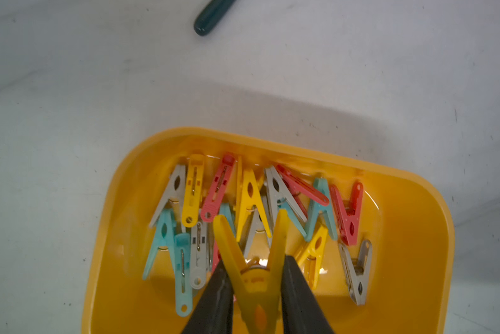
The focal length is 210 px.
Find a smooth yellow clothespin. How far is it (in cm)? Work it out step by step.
Location: (311, 252)
Endpoints: (296, 252), (322, 257)
Apparent size = √((322 − 296)² + (257 − 252)²) = 26 px
Physical size ≈ 2.3 cm
Distance = focal length × physical size / apparent size = 210 × 2.3 / 26 = 18.6 cm
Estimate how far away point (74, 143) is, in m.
0.181
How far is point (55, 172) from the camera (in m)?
0.179
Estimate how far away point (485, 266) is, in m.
0.236
